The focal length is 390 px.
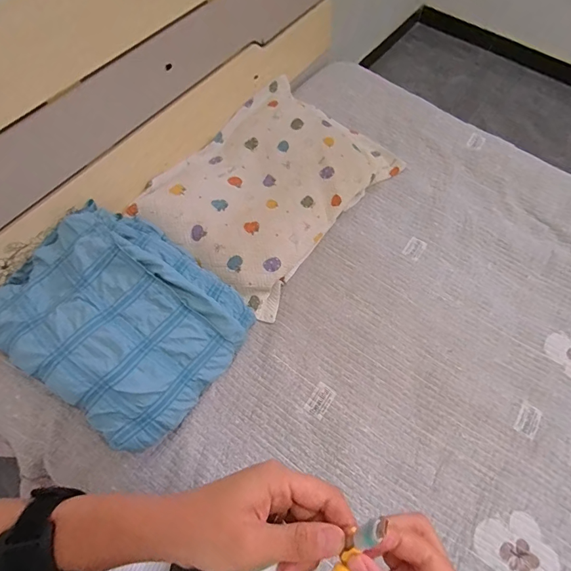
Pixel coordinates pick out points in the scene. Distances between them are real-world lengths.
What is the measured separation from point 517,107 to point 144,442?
2421 millimetres

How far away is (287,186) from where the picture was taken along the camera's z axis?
3.760ft

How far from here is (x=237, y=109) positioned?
1.22 m

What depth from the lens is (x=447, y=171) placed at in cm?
126.0

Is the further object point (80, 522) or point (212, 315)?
point (212, 315)

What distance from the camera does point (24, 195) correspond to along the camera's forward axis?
81.8 centimetres

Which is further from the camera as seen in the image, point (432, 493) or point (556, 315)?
point (556, 315)

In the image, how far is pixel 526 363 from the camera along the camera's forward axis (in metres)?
0.98

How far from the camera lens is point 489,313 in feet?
3.40

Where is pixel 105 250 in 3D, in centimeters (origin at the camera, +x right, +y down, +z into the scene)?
(-38.3, -7.5, 83.4)

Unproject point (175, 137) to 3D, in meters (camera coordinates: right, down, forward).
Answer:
(-0.301, -0.406, 1.072)

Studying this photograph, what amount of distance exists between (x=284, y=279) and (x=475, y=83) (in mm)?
1975

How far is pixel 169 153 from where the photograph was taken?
1076 millimetres

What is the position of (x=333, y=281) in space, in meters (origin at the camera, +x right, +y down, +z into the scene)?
(0.129, -0.010, 1.062)

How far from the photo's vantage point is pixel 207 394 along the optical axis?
0.88m

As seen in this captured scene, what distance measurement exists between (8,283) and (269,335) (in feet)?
1.92

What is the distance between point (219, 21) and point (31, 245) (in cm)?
75.0

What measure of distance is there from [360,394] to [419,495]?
235 millimetres

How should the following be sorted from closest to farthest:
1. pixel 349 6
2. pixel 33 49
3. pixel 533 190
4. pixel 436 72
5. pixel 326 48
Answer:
pixel 33 49 → pixel 533 190 → pixel 326 48 → pixel 349 6 → pixel 436 72

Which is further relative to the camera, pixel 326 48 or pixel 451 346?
pixel 326 48

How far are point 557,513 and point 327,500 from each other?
2.904ft

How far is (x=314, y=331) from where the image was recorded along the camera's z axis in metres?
1.00

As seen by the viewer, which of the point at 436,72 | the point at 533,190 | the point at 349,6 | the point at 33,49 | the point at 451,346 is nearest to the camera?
the point at 33,49
